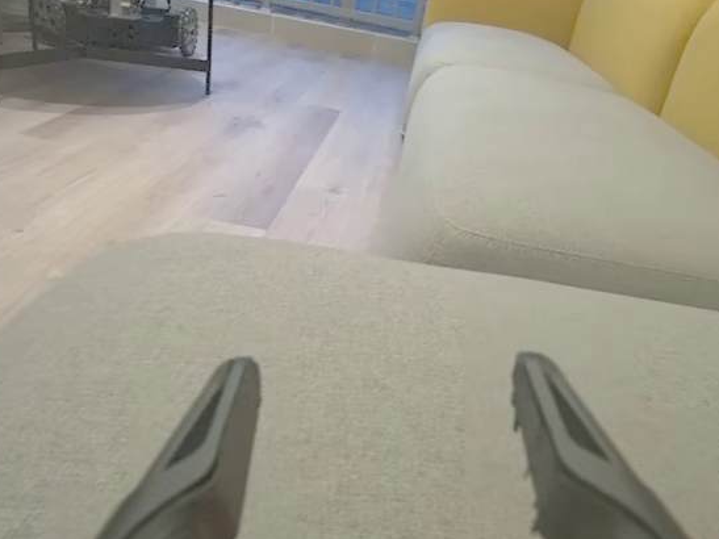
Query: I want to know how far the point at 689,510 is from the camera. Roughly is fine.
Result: 27 cm.
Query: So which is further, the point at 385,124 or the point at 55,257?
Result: The point at 385,124.
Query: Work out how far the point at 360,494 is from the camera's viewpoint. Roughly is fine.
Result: 27 cm.
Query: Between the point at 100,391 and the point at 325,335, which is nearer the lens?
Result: The point at 100,391.
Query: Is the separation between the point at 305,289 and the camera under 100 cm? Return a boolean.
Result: True
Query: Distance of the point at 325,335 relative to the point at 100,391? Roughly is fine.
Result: 12 cm.
